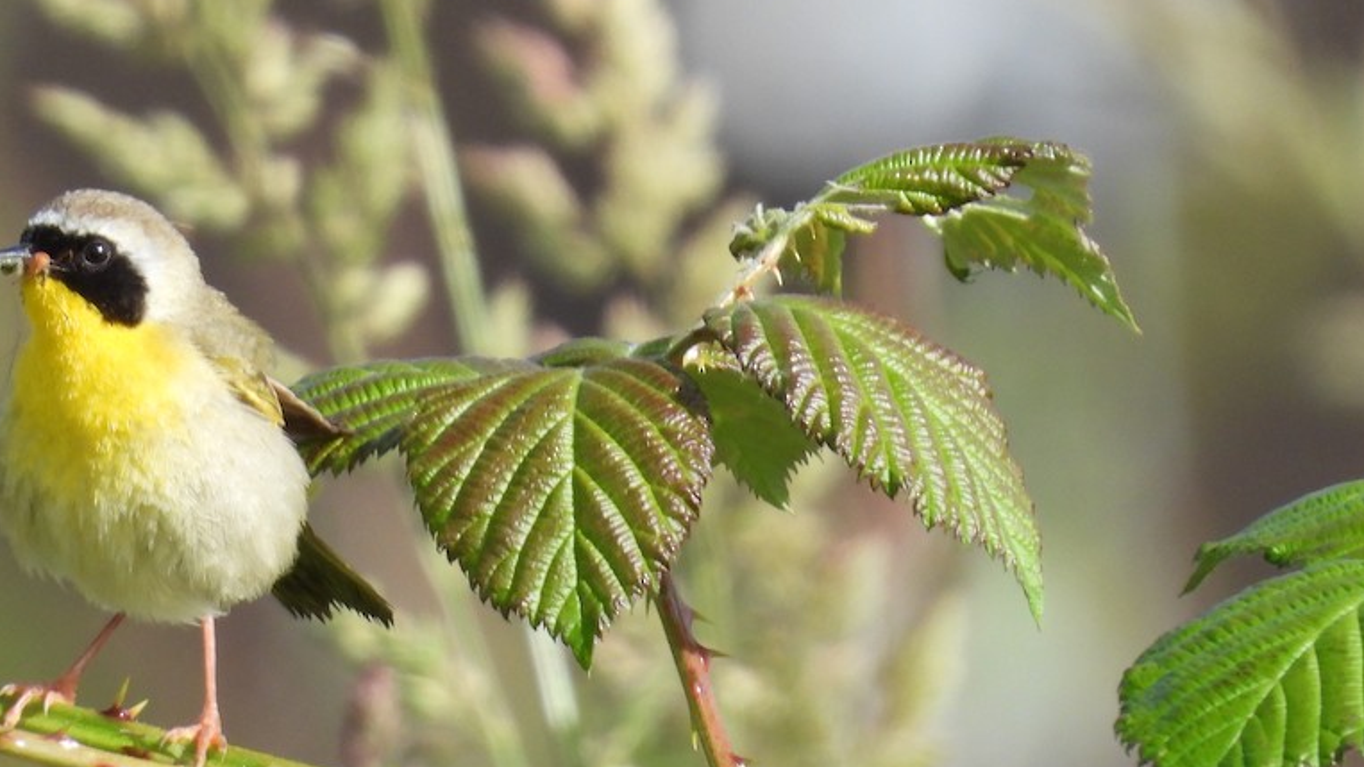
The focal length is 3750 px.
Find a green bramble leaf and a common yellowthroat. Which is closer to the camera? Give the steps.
Green bramble leaf: at (533, 471), depth: about 50.2 cm
Common yellowthroat: at (152, 440), depth: about 71.0 cm
Compare the depths: 50.2 < 71.0
Answer: green bramble leaf
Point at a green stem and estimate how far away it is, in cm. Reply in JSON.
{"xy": [715, 733], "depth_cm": 51.3}
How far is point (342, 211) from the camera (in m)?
0.893
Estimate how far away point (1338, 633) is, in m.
0.484
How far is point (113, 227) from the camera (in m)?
0.765
